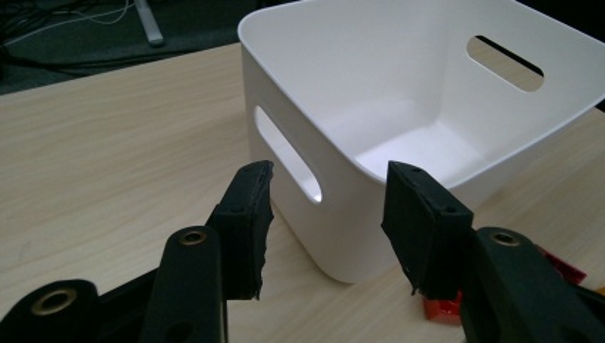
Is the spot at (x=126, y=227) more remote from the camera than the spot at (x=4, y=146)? no
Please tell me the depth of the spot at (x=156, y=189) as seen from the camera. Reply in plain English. Around 29.2 centimetres.
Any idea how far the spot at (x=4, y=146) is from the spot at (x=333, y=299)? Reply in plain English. I get 35.0 centimetres.
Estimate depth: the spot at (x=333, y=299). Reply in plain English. Estimated at 24.5 centimetres.
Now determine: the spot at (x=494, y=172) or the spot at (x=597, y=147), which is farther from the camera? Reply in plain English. My answer is the spot at (x=597, y=147).
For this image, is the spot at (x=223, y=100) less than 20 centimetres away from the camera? no
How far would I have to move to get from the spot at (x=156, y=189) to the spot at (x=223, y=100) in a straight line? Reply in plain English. Somewhere around 14.3 centimetres.
